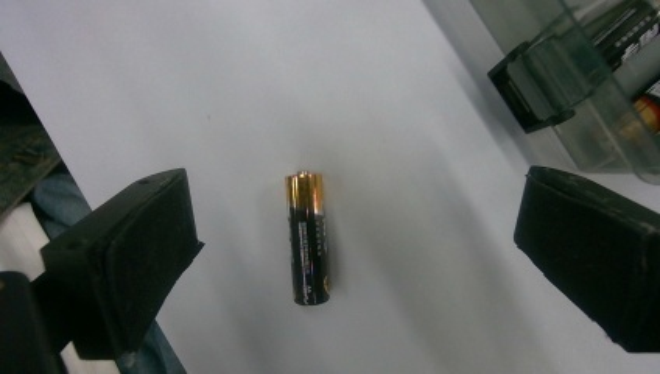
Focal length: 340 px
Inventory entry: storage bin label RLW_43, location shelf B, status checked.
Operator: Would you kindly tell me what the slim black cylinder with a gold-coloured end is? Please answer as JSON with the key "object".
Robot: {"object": "battery"}
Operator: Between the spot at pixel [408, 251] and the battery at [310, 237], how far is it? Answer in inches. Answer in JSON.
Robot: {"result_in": 1.6}
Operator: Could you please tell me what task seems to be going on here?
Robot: The gripper seems to be getting ready to pick up a battery from the white surface.
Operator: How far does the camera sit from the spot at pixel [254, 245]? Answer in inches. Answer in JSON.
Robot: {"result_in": 5.6}
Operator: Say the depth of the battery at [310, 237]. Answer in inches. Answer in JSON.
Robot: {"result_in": 4.9}
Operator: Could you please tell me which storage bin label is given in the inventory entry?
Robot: The storage bin label given in the entry is RLW_43.
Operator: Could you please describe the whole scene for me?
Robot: A black and gold cylindrical battery lies on a plain white surface between two dark gripper fingers. A clear plastic container with a dark latch and more items inside sits at the upper right. Some fabric, including what looks like blue denim, is visible beyond the edge of the surface on the left.
